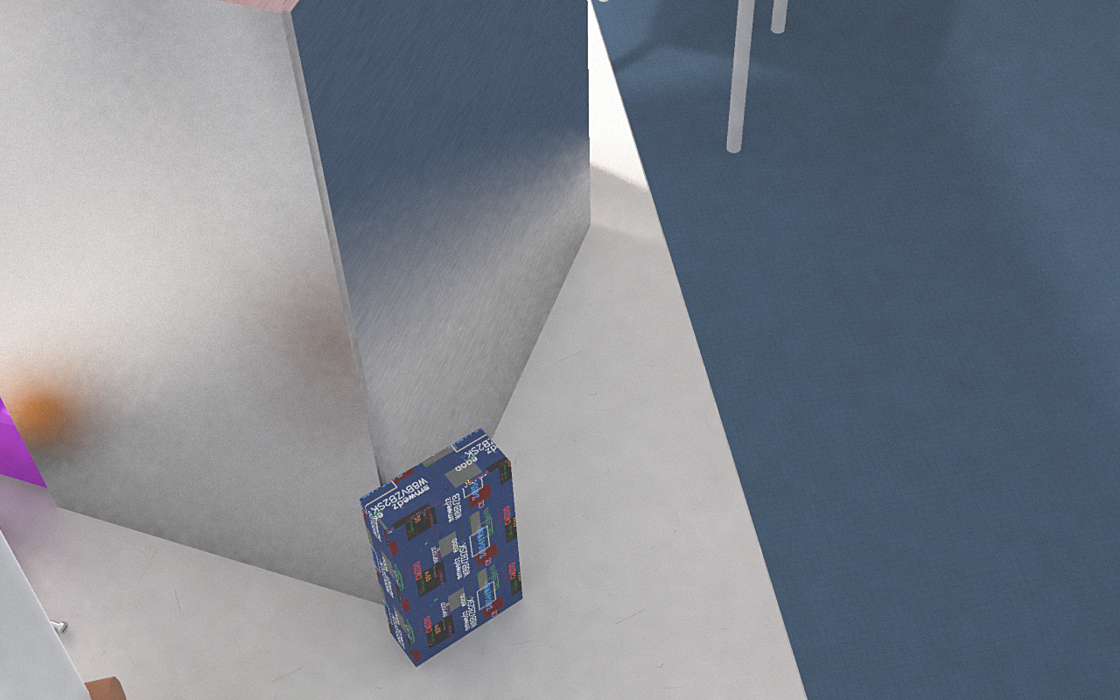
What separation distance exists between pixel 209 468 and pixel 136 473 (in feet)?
0.266

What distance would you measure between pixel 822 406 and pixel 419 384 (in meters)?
1.511

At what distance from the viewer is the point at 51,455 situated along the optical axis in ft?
3.761

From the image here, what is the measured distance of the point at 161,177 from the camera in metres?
0.831

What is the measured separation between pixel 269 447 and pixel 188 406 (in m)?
0.063

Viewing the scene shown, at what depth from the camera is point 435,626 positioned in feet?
3.576

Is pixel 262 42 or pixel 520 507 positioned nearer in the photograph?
pixel 262 42

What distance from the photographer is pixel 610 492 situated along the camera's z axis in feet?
3.971

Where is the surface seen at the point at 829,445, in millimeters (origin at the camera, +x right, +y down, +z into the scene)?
(439, 156, 2387)

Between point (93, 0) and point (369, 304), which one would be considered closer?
point (93, 0)

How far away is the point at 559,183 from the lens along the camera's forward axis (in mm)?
1260

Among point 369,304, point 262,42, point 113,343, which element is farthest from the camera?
point 113,343

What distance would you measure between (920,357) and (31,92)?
6.303 ft

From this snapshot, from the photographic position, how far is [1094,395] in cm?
243.9

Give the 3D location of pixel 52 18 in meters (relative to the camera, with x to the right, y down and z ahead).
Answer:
(-0.263, -0.172, 0.761)

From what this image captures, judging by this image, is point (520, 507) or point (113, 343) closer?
point (113, 343)

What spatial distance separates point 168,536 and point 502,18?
0.501 meters

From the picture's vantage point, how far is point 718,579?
1.155m

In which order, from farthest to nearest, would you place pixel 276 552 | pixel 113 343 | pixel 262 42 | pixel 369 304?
pixel 276 552 → pixel 113 343 → pixel 369 304 → pixel 262 42

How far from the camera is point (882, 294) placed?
2.594 m

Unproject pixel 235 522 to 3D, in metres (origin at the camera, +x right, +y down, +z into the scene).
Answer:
(-0.249, 0.133, 1.127)

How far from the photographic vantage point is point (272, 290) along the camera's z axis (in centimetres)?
87.8

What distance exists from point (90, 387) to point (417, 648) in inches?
12.00
